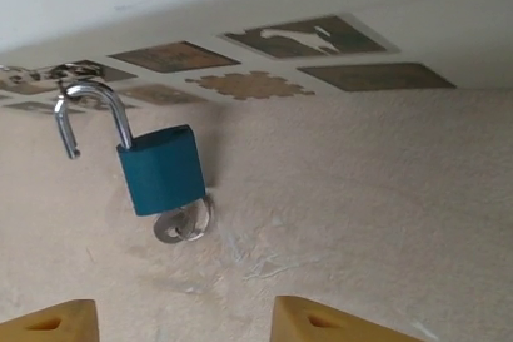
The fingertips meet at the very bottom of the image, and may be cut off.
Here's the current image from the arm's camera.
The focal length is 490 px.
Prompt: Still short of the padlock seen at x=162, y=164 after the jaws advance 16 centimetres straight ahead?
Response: No

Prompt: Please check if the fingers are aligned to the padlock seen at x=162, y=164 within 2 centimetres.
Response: Yes

